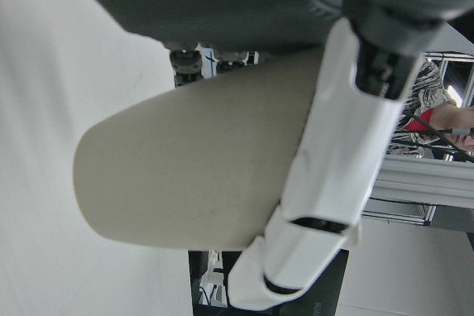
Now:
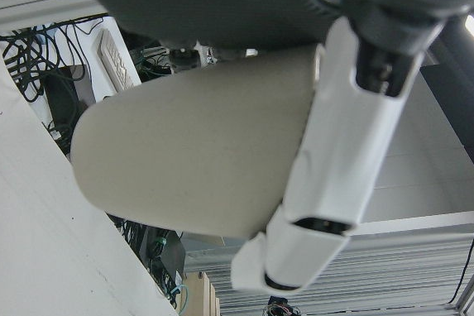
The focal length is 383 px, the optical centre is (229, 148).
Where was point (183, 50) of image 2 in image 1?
on the gripper
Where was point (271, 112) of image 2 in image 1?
moved
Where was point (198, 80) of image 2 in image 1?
moved
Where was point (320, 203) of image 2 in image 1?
moved
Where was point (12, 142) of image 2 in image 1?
[171, 256]
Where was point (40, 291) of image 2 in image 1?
out of view
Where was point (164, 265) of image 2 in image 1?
out of view
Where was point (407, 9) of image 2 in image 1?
on the gripper
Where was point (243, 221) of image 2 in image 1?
moved
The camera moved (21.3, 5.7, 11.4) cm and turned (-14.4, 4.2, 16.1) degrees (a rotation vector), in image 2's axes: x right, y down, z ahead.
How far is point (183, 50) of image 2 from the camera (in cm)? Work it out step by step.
In image 1: it moves with the camera, so can't triangulate
Depth: about 15.6 cm
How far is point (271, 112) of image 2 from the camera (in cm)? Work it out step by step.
In image 1: it moved, so can't triangulate
Depth: about 11.0 cm
